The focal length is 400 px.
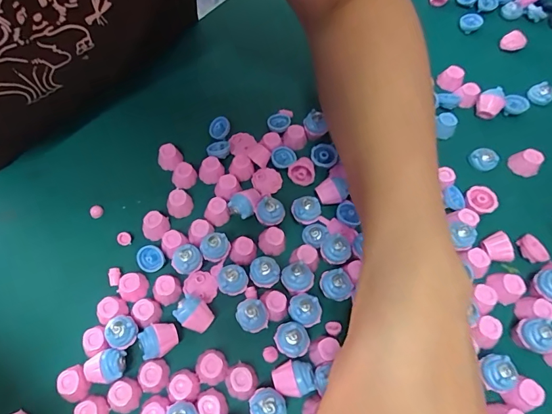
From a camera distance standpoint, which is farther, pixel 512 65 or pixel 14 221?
pixel 512 65

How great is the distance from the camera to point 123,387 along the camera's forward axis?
23.1 cm

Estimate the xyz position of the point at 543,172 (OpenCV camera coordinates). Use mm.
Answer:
(202, -27, 346)

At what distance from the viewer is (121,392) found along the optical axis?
23.0cm

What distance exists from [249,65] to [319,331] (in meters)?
0.24

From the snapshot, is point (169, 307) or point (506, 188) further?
point (506, 188)

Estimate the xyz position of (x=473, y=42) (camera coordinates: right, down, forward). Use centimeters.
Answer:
(18.9, -16.3, 42.6)

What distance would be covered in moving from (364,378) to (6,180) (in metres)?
0.30

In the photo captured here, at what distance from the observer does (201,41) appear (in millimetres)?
387

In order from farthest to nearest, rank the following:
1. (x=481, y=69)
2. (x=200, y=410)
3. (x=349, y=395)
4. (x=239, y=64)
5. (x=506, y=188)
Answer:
(x=481, y=69)
(x=239, y=64)
(x=506, y=188)
(x=200, y=410)
(x=349, y=395)

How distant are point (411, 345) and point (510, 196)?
0.705 feet

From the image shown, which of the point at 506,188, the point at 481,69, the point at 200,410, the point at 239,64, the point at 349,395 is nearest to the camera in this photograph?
the point at 349,395

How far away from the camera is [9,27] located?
0.638ft

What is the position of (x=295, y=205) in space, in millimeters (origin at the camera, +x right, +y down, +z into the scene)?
(11, -1, 294)

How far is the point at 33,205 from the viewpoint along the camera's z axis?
0.30 m

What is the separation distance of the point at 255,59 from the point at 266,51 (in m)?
0.01

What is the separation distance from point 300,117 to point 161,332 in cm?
20.9

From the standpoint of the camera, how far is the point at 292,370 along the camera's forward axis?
0.24 metres

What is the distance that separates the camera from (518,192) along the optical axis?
13.37 inches

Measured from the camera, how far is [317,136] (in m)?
0.34

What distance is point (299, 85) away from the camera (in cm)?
35.8

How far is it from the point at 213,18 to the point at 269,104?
0.389 feet

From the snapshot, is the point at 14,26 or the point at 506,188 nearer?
the point at 14,26
